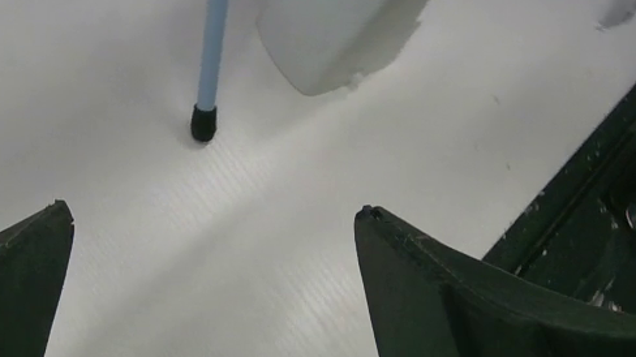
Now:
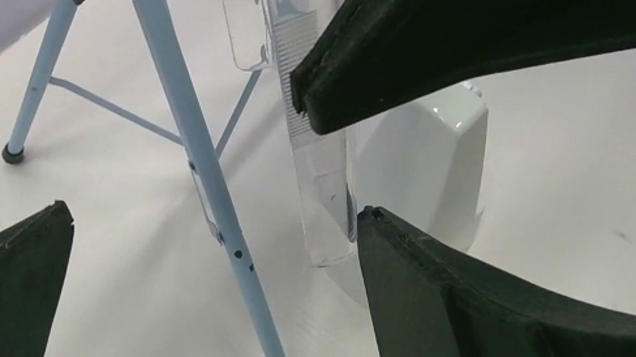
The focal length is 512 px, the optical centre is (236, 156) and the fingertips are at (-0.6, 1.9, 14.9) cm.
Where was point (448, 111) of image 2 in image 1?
out of view
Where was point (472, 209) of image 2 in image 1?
[416, 15]
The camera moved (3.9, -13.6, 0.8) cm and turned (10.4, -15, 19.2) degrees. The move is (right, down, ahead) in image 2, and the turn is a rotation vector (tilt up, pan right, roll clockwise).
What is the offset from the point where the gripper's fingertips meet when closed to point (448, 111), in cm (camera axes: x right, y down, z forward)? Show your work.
Match in image 1: out of view, so can't triangulate
Depth ≈ 25.3 cm
Right of the camera = (x − centre x) × depth / focal length = (448 − 236) × 25.3 / 512 = 10.5 cm
Down from the camera = (y − centre y) × depth / focal length = (111 − 156) × 25.3 / 512 = -2.2 cm
From the fingertips = (right, down, depth) − fingertips = (10.5, -2.2, 25.3) − (-0.6, 1.9, 14.9) = (11.1, -4.1, 10.4) cm
Between the fingers? no
